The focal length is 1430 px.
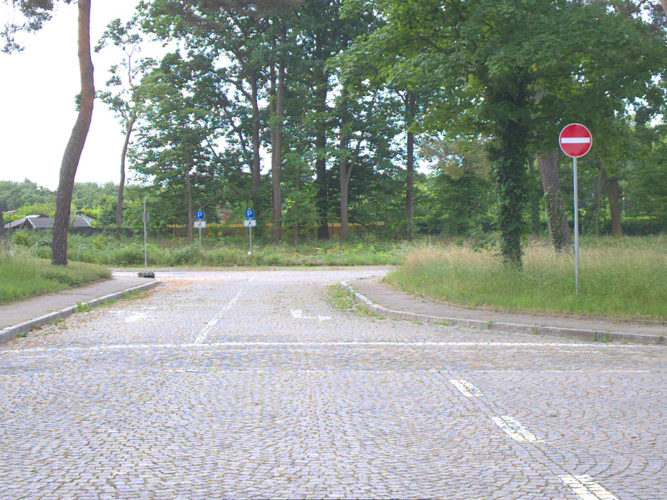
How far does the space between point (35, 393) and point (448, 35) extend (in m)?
18.8

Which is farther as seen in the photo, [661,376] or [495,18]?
[495,18]

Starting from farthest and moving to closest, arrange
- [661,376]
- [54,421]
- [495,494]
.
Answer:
[661,376], [54,421], [495,494]

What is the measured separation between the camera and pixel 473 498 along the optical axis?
798 cm

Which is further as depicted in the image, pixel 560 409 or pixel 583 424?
pixel 560 409

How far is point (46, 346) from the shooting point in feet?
66.1

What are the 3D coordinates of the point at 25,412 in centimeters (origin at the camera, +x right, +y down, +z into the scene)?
(-255, 133, 1182)

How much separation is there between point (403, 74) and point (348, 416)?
1644 cm

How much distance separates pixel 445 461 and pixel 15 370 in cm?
800

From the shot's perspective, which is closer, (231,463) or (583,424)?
(231,463)

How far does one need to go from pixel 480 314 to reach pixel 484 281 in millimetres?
3534

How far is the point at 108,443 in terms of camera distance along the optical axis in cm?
982

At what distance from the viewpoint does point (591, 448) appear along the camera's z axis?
9.91 m

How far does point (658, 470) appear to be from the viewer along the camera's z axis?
8997mm

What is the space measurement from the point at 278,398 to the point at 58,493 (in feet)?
16.0

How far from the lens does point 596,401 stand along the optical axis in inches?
507

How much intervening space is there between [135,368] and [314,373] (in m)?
2.08

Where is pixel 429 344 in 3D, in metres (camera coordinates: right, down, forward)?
(1.32, 1.29, 19.58)

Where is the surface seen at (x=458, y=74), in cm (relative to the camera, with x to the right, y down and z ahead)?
(242, -337, 2758)

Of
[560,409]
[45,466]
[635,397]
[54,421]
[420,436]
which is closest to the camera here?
[45,466]

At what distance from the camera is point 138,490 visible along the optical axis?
831cm

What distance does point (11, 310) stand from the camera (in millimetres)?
26757

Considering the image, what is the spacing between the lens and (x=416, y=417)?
11634 millimetres
